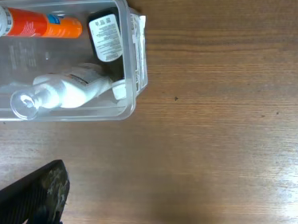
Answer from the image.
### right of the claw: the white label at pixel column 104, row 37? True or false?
false

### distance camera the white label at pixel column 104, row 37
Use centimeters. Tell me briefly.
The camera is 31.4 cm from the white label at pixel column 104, row 37.

